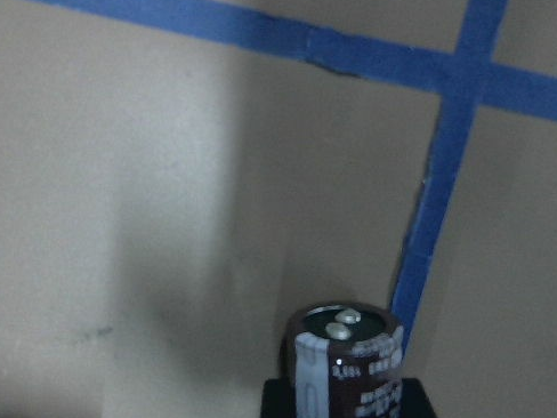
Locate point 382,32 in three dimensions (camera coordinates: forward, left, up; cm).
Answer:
(13.7, -2.7, 4.6)

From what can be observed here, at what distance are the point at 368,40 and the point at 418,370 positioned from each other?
0.320ft

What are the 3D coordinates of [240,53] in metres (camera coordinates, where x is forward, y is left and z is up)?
(0.138, 0.010, 0.040)

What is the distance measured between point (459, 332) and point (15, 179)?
0.134 metres

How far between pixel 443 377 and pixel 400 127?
7.8cm

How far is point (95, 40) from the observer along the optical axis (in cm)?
13.8

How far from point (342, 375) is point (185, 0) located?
0.101m

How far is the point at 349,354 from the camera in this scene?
0.414 feet

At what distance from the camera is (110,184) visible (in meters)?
0.147

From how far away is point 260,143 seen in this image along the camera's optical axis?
0.471 ft

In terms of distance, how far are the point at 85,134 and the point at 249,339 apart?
74 mm

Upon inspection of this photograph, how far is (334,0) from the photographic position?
0.443ft

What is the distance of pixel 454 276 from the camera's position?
0.497 feet

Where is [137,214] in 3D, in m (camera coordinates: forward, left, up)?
(0.148, 0.039, -0.001)

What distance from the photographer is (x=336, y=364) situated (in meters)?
0.127

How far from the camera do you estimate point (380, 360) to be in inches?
5.05

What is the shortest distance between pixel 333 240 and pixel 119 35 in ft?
0.257

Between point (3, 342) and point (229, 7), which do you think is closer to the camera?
point (229, 7)

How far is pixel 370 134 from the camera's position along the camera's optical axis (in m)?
0.143
